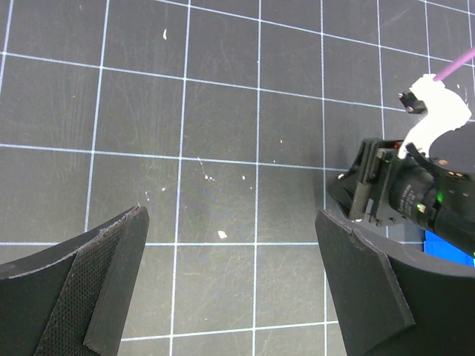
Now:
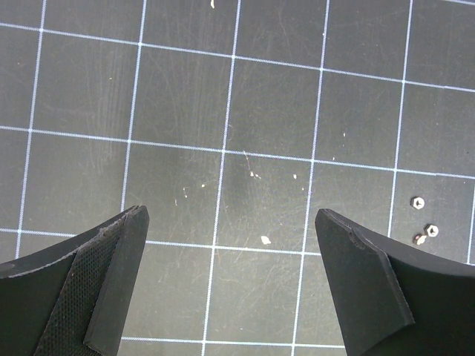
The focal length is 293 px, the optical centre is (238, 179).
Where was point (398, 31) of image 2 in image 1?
[315, 61]
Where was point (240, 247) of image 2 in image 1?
[199, 242]
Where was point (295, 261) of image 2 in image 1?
[249, 251]
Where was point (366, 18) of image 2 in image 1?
[290, 51]
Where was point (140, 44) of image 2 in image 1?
[101, 67]
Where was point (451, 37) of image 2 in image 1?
[353, 66]
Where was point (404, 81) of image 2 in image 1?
[323, 99]
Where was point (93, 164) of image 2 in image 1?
[58, 174]
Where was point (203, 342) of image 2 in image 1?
[171, 336]
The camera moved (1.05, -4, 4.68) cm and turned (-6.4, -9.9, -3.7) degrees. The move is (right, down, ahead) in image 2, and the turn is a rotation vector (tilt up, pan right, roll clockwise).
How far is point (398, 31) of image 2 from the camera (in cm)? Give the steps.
Same point in image 1: (315, 61)
Lens distortion: small
Without the rotation = (315, 61) rotated by (6.4, 9.9, 3.7) degrees = (388, 19)
Shift in y = 19 - 31 = -12 px
Pixels from centre = 19 - 179 = -160 px
Depth = (focal length * move down - pixels from centre * move ahead) / shift = (293 * (-4) - (-160) * 4.68) / (-12) = (-1172 - (-748.8)) / (-12) = -423.2 / (-12) = 35.3 cm
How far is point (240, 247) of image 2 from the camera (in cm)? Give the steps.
Same point in image 1: (199, 242)
Lens distortion: small
Without the rotation = (199, 242) rotated by (6.4, 9.9, 3.7) degrees = (247, 207)
Shift in y = 207 - 247 = -40 px
Pixels from centre = 207 - 179 = 28 px
Depth = (focal length * move down - pixels from centre * move ahead) / shift = (293 * (-4) - 28 * 4.68) / (-40) = (-1172 - 131.04) / (-40) = -1303.04 / (-40) = 32.6 cm
